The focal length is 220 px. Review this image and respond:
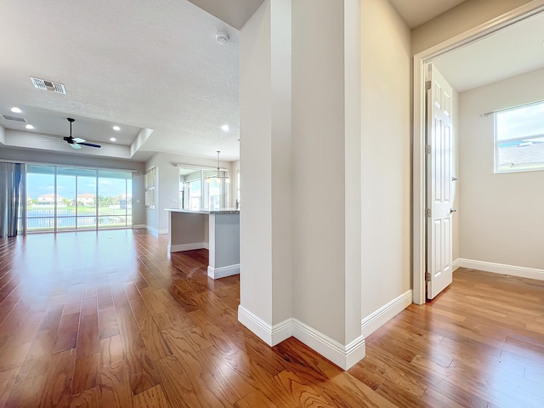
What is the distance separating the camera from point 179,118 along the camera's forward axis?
15.2ft

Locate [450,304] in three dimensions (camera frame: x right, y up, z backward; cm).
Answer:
(175, -99, -217)

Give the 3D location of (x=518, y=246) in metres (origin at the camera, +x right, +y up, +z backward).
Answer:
(3.30, -0.57, -2.94)

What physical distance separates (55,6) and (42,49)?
0.91 metres

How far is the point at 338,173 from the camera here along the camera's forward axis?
53.8 inches

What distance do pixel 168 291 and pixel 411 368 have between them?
2361 millimetres

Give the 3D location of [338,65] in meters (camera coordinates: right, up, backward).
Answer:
(0.41, 0.85, -1.35)

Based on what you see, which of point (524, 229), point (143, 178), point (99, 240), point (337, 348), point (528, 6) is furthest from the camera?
point (143, 178)

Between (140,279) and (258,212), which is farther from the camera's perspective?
(140,279)

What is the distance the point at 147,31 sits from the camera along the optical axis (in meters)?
2.27

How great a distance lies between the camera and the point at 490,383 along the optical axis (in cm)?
121

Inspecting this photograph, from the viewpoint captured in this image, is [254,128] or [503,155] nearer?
[254,128]

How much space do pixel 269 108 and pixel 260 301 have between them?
1.42 metres

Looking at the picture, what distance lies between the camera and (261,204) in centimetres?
164

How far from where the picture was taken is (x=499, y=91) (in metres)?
3.11

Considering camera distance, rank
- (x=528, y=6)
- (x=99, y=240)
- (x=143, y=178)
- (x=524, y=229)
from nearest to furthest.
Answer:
(x=528, y=6), (x=524, y=229), (x=99, y=240), (x=143, y=178)

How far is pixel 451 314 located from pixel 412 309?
0.99 feet

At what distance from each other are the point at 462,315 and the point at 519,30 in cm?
282

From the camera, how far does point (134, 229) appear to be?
8.62 m

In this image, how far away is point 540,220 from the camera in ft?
9.20

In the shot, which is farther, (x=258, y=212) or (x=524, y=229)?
(x=524, y=229)

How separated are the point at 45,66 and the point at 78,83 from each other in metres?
0.43

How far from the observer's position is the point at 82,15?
6.74 ft
